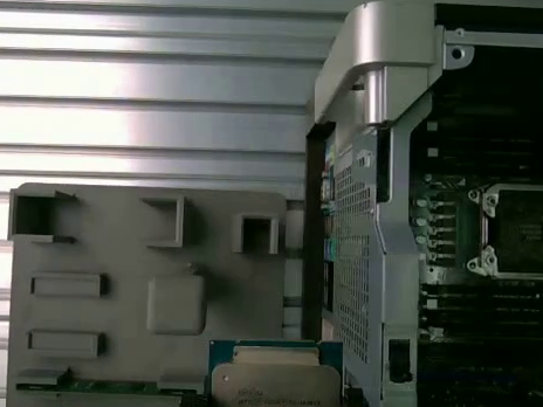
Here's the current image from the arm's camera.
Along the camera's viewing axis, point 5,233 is 367 mm out.
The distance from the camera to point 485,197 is 374 mm.
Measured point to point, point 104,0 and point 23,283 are 243 mm apart.
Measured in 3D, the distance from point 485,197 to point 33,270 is 364 mm.
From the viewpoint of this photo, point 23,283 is 357 mm away.
